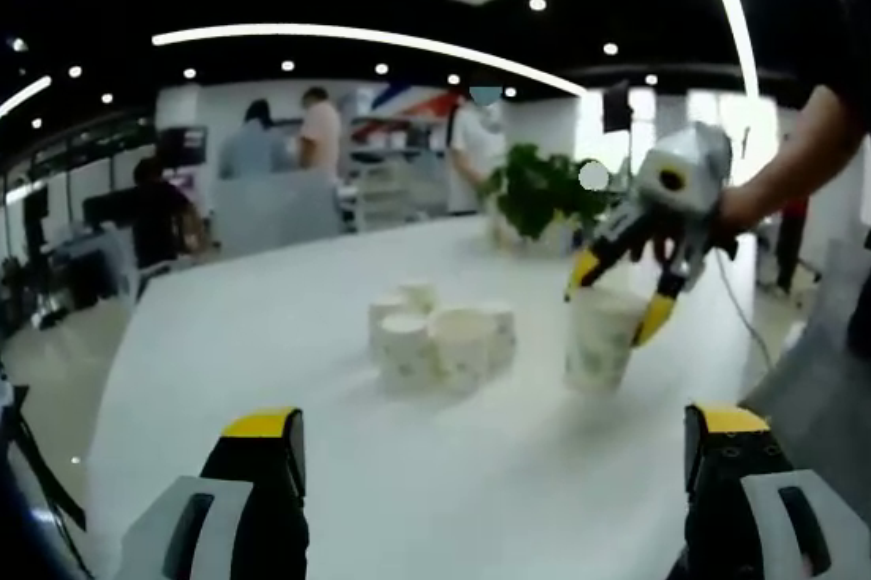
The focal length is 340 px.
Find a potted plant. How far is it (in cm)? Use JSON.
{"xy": [539, 188], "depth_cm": 81.9}
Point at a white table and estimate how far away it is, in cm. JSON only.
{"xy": [343, 435], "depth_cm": 30.2}
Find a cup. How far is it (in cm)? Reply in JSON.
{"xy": [601, 343], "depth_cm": 24.9}
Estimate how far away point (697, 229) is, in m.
0.267
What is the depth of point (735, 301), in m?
0.635
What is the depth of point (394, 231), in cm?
125.1
